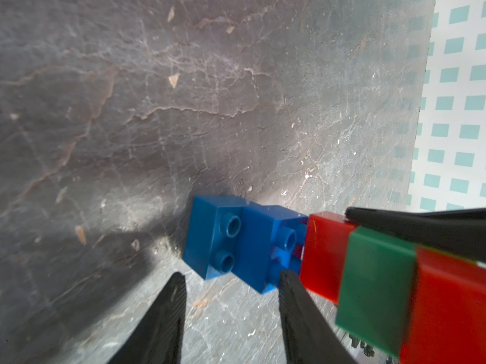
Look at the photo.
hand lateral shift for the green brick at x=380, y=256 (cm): 5.5 right
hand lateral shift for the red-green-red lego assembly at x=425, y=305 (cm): 5.9 right
